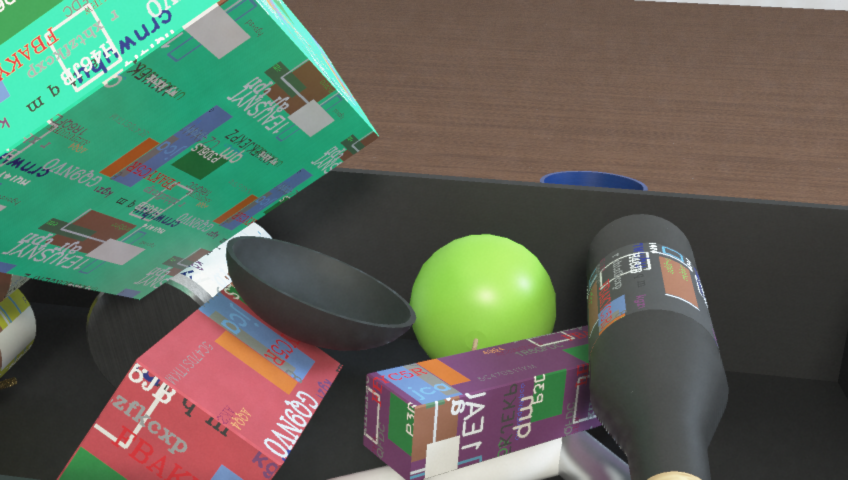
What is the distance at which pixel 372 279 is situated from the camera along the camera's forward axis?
0.522m

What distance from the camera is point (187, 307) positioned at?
0.538 m

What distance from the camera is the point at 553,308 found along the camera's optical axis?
0.541m

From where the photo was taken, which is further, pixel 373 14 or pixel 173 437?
pixel 373 14

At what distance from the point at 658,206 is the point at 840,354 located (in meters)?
0.155

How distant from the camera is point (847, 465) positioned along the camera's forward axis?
1.759 feet

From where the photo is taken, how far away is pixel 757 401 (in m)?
0.605

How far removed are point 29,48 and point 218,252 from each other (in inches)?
9.98

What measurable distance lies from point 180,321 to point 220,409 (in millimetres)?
166

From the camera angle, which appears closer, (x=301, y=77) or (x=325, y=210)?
(x=301, y=77)

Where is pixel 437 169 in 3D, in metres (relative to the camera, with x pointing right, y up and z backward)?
(0.016, 0.083, -1.143)

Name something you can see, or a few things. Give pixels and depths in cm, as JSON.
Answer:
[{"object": "bowl", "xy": [316, 289], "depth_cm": 52.0}]

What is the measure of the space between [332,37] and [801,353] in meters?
1.839

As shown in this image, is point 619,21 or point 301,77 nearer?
point 301,77

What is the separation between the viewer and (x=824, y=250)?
61.0 centimetres

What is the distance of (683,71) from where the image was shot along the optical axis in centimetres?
199.4

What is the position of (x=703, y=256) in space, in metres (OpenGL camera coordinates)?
(0.180, -0.011, -0.623)

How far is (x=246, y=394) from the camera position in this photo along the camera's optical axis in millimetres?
407
